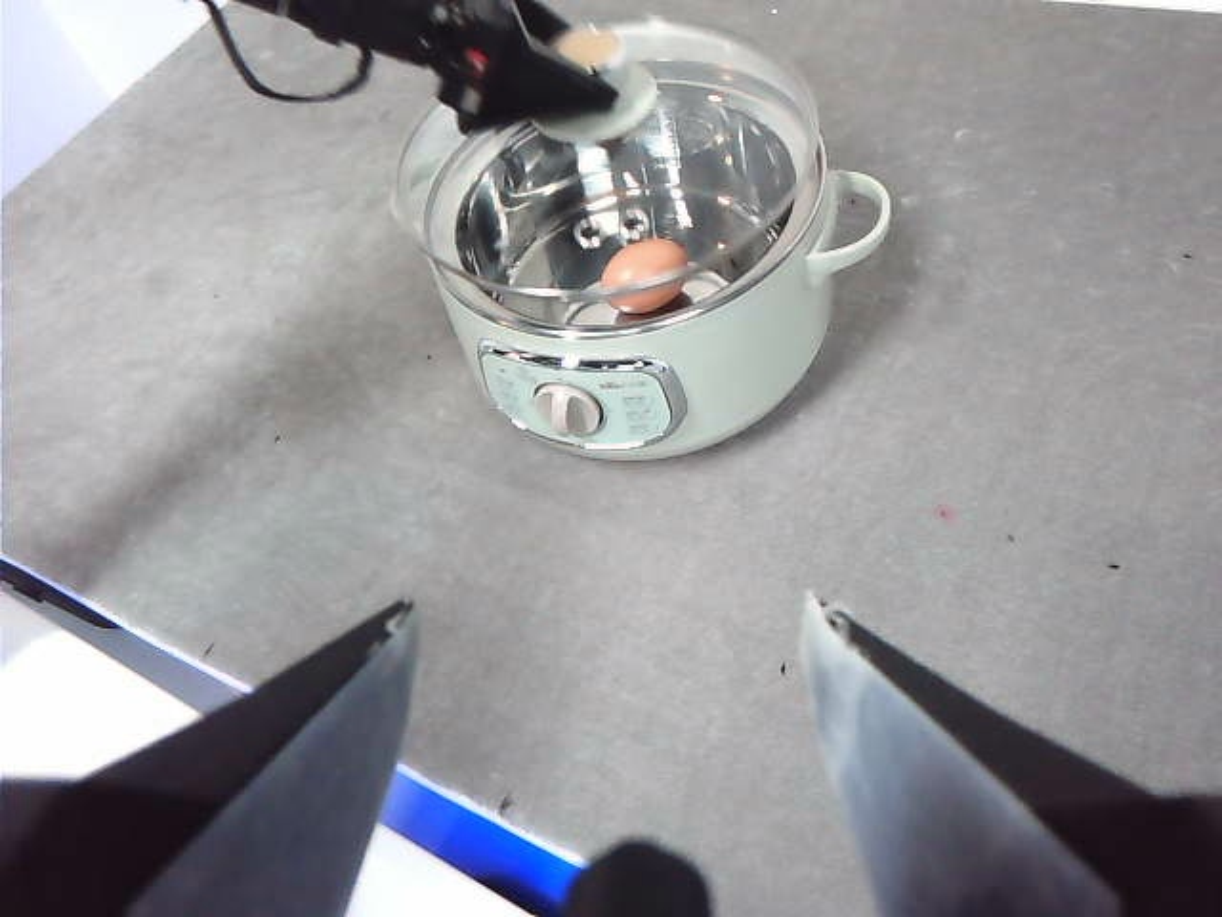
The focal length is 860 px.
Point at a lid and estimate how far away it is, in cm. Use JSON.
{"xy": [701, 161], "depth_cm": 55.2}
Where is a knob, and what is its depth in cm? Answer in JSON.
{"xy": [569, 409], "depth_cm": 47.4}
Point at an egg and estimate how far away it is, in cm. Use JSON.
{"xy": [646, 258], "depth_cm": 53.9}
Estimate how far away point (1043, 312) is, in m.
0.560
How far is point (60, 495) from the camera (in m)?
0.617
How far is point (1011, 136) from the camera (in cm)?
65.1
